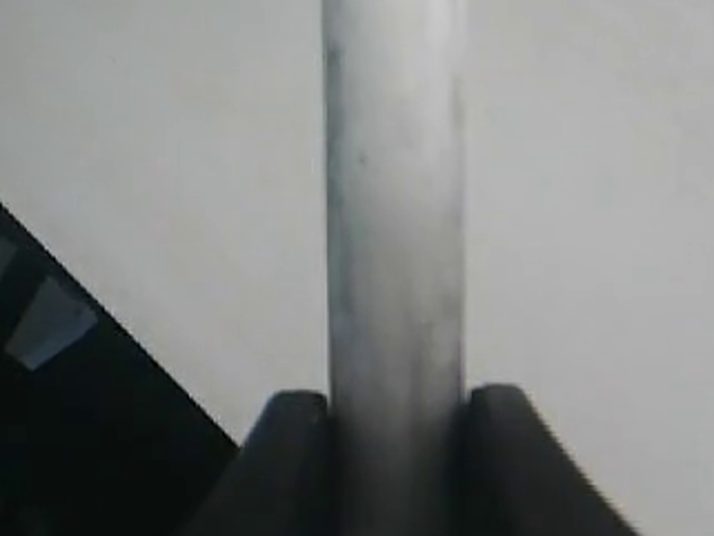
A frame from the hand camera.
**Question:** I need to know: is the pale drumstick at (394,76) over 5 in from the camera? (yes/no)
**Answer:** No

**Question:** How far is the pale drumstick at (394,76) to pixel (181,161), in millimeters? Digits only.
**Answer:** 244

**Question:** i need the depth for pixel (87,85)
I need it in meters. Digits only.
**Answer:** 0.347

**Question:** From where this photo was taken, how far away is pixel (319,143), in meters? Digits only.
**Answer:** 0.308

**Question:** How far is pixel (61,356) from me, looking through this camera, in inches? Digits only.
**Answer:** 19.5

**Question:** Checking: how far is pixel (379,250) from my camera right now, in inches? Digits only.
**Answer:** 4.0

